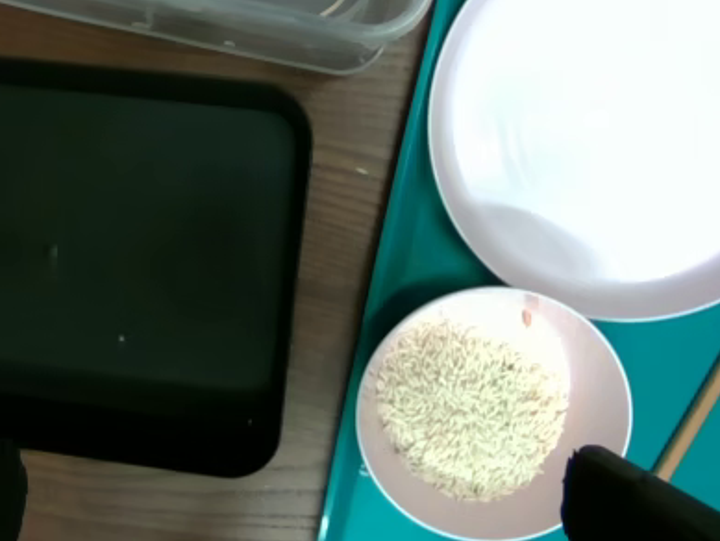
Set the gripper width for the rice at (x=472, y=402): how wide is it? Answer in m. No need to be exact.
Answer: 0.09 m
